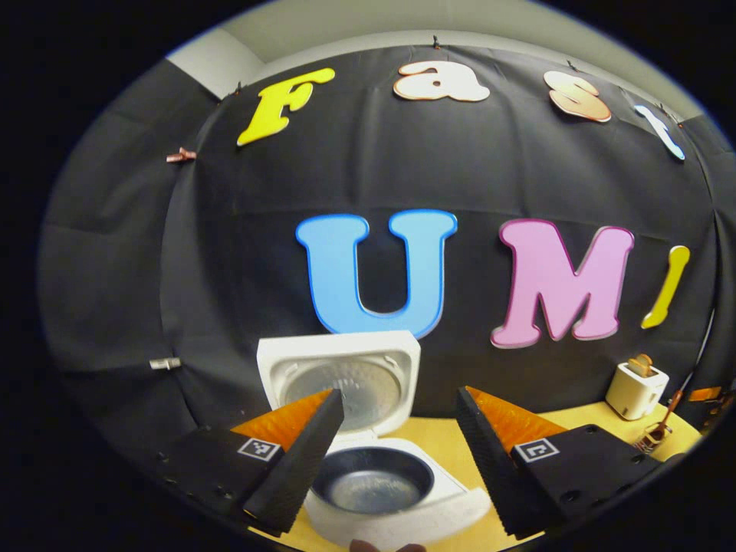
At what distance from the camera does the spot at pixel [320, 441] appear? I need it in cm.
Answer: Around 9.4 centimetres.
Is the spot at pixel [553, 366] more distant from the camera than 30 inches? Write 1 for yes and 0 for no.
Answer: 0
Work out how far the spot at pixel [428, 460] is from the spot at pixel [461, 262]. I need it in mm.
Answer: Approximately 422 millimetres.
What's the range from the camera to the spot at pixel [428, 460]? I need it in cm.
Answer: Roughly 30.1 centimetres from the viewpoint.
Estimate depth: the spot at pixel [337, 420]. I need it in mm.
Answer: The spot at pixel [337, 420] sits about 130 millimetres away.
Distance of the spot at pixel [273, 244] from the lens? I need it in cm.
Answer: 53.9 centimetres.
